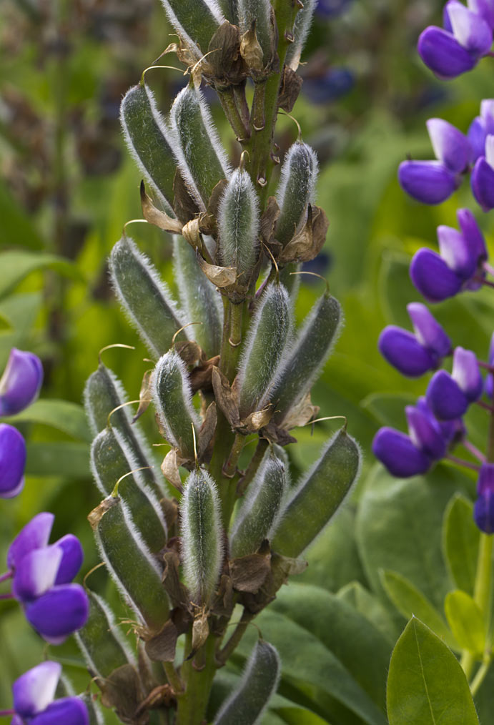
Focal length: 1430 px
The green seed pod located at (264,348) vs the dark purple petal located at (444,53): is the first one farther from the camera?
no
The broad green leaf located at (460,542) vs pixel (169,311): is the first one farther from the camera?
yes
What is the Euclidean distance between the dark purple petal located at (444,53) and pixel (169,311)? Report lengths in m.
0.116
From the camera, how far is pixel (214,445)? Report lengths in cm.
32.6
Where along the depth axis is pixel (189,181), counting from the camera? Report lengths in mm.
315
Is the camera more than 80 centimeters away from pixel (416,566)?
no
